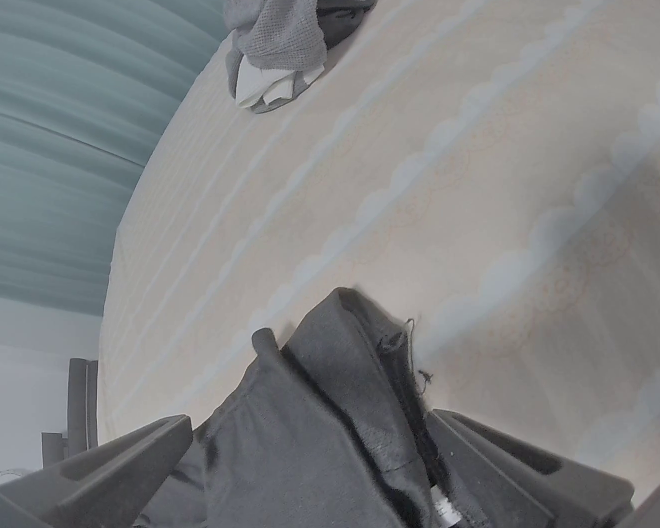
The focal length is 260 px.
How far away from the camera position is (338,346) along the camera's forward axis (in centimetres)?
12.3

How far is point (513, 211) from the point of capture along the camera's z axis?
0.10 metres

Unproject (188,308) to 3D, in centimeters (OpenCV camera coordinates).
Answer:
(-16.2, 5.0, 26.7)

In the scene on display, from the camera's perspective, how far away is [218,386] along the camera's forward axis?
0.642 feet

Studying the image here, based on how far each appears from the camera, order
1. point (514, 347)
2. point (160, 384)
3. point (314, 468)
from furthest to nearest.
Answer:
point (160, 384) > point (314, 468) > point (514, 347)

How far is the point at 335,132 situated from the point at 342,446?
0.20 m

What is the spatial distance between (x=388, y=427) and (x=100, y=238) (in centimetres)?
203.9

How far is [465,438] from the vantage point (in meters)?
0.06

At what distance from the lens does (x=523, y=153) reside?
10.6cm

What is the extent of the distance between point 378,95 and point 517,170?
0.375ft

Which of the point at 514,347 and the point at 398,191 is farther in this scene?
the point at 398,191

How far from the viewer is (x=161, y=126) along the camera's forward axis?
3.611 ft

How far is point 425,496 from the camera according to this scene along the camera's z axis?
0.08 metres

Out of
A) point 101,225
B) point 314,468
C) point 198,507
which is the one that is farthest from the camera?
point 101,225

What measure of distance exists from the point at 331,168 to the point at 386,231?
0.07 m

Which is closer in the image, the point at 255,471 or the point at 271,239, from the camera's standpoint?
the point at 255,471

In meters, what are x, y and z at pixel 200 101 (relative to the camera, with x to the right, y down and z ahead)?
(-0.329, -0.440, 0.578)

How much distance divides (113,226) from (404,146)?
1.89 metres

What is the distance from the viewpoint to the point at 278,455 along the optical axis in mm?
131

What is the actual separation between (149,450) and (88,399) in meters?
2.45

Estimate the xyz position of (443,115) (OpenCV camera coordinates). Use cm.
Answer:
(6.7, -8.7, 13.7)

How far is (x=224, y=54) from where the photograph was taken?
615mm

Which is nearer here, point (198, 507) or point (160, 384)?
point (198, 507)
